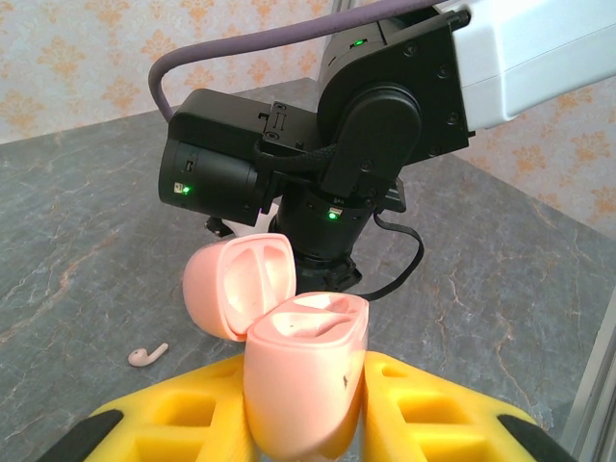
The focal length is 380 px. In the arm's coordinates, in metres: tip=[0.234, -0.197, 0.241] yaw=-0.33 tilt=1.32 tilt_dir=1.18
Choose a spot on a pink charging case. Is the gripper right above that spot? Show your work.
Pink charging case: pixel (306, 339)
Going straight down, the gripper lands at: (308, 372)
Gap right in the picture ≈ -0.006 m
Gap up in the picture ≈ -0.010 m, ignoring height (the point only appears above the landing spot because of the viewpoint)
Picture right, in the arm's axes = (cos(yaw), sin(yaw)) = (cos(-0.33), sin(-0.33)) = (0.946, -0.324)
Picture up, in the arm's axes = (-sin(yaw), cos(yaw)) = (0.324, 0.946)
Move = gap right × picture right + gap up × picture up = -0.006 × (0.946, -0.324) + (-0.010) × (0.324, 0.946) = (-0.009, -0.008) m
Target = tip + move = (0.234, -0.197) + (-0.009, -0.008) = (0.225, -0.205) m
Distance to move = √((-0.009)² + (-0.008)²) = 0.012 m
Lined up (within 0.02 m)? 0.012 < 0.02, so yes
